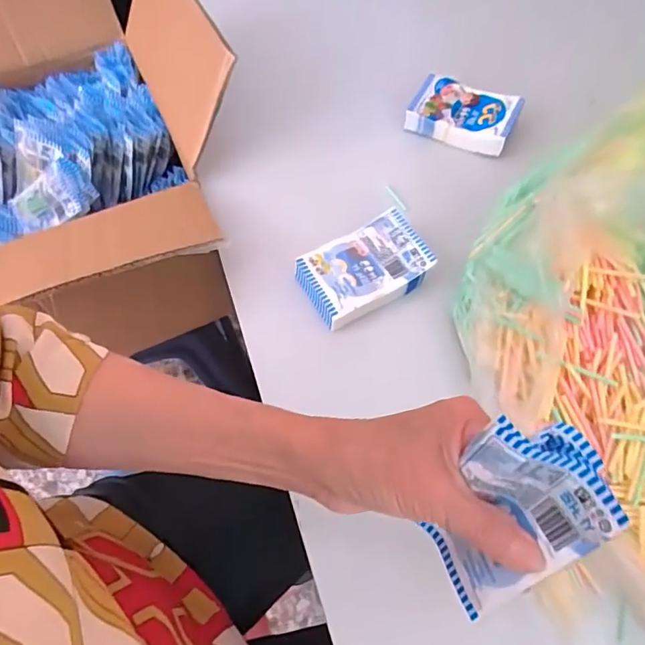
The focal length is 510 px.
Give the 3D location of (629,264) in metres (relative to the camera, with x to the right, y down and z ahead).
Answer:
(0.233, -0.044, 0.388)

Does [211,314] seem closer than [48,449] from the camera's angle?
No

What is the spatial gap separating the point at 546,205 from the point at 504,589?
0.929 ft

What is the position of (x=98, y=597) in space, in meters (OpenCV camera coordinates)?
(-0.115, 0.141, 0.263)

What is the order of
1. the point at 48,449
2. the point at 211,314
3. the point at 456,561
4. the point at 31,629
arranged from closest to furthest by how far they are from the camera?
the point at 31,629, the point at 456,561, the point at 48,449, the point at 211,314

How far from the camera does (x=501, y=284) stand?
397 millimetres

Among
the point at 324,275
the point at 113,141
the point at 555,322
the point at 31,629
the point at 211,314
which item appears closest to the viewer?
the point at 31,629

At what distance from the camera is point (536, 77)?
46.59 inches

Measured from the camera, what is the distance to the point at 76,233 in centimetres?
48.6

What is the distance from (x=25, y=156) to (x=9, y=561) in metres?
0.517

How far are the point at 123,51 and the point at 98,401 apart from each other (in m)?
0.499

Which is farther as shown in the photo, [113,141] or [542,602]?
[113,141]

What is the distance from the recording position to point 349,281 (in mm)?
439

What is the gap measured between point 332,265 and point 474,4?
0.990 meters

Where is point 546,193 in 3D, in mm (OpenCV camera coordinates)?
(175, -101, 400)

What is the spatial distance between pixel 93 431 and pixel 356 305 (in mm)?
225

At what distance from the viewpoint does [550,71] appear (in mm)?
1163

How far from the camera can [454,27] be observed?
1.174 metres

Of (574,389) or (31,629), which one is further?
(574,389)

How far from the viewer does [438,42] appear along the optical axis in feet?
3.952

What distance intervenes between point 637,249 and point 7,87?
70.6cm

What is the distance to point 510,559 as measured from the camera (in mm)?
235

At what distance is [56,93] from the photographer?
61.5 centimetres
